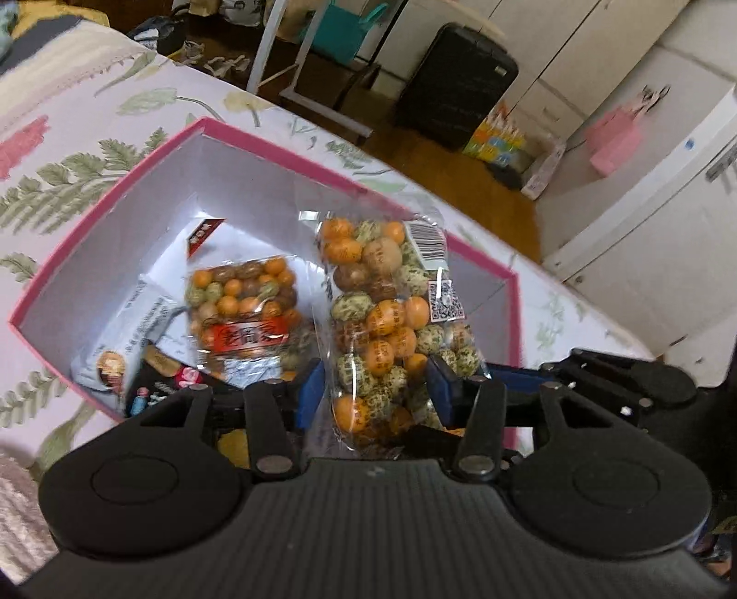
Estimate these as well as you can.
### Estimate the true distance between pixel x=516, y=191 and pixel x=488, y=241. No need to be exact.
53 inches.

### Estimate the true distance between pixel x=654, y=398 and pixel x=577, y=132. No need to be exact.
71 inches.

### Estimate the true distance between pixel x=462, y=205 and pixel x=376, y=558. No need to be exact.
54 inches.

### how far away is pixel x=256, y=42 from the camera in this shot
No need to be exact.
45 inches.

